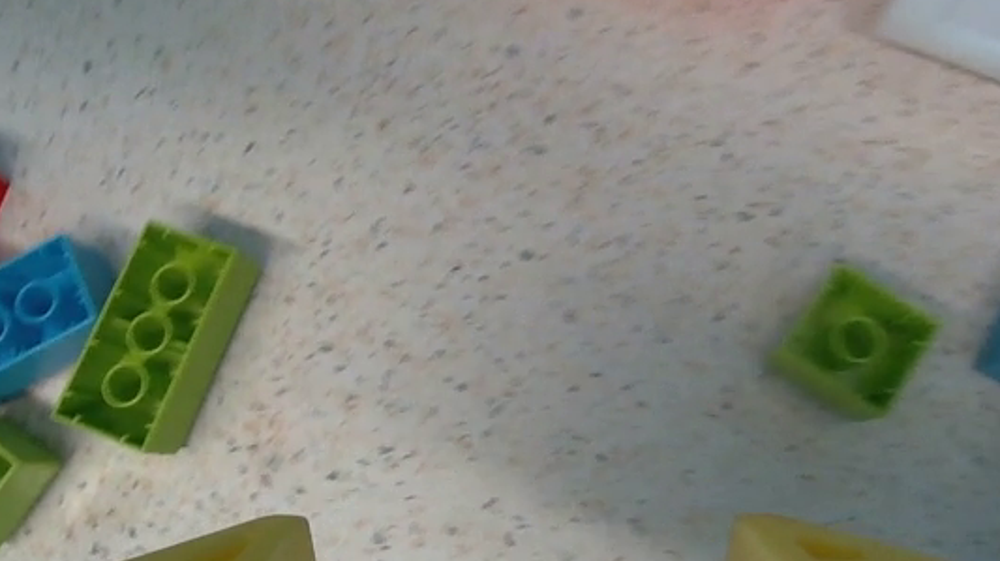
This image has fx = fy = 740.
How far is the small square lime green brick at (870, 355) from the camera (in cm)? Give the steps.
Actual span ≈ 3.2 cm
Opposite edges: (804, 313), (907, 378)
Span in pixels = √((907 − 804)² + (378 − 313)²) = 122 px
Depth = focal length × actual span / span in pixels = 740 × 3.2 / 122 = 19.4 cm
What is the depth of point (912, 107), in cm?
24.1
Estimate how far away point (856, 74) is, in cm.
24.6
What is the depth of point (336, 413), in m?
0.228
